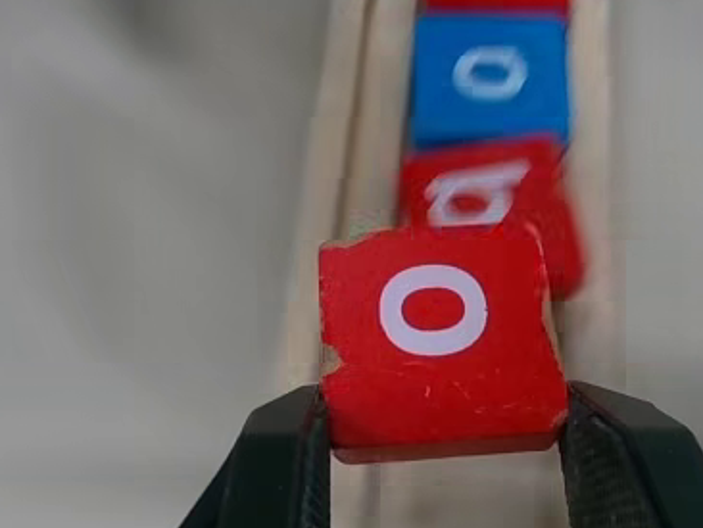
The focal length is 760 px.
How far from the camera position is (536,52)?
16.8cm

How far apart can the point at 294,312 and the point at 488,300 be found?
59 millimetres

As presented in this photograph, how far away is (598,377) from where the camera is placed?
0.458 feet

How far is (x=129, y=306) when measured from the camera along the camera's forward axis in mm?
153

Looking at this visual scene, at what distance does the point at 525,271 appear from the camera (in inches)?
3.98

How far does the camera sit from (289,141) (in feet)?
0.56

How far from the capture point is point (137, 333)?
15.0cm

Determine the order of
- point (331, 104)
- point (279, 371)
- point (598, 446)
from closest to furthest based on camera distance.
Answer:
point (598, 446) → point (279, 371) → point (331, 104)

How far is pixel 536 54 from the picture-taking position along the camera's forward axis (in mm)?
168

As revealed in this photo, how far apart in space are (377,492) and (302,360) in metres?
0.03

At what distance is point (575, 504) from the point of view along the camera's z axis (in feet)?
0.30

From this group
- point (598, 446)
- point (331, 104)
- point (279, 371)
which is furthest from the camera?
point (331, 104)

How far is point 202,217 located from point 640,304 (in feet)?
0.30

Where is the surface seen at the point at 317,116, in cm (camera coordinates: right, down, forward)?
(-0.7, -3.2, 16.9)

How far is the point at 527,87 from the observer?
6.46 inches

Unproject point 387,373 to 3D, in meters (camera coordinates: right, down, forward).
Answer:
(0.005, 0.014, 0.095)

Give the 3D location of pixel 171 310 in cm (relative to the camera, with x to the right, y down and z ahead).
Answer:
(-3.6, 0.9, 15.2)

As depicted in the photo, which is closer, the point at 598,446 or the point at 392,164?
the point at 598,446

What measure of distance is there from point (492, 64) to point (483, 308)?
0.280ft

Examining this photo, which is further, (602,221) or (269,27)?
(269,27)

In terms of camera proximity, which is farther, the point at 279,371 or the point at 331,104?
the point at 331,104

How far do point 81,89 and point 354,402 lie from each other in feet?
0.39

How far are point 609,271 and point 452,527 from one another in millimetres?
59
